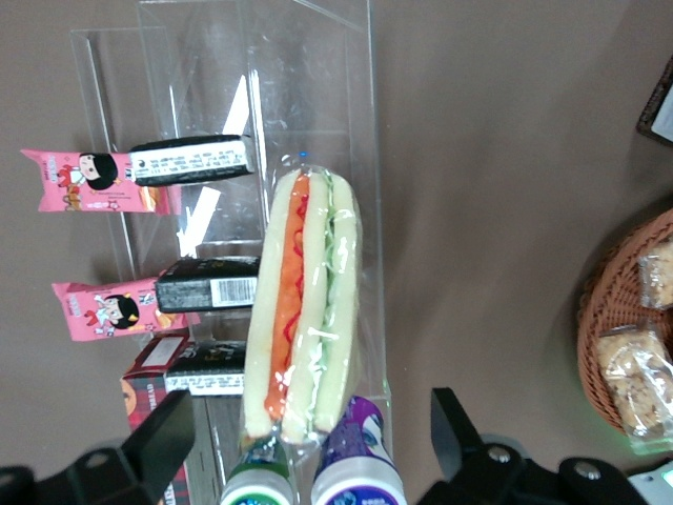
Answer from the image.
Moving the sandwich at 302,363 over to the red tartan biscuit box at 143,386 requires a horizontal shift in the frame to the left.
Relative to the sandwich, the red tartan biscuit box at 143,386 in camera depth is farther.
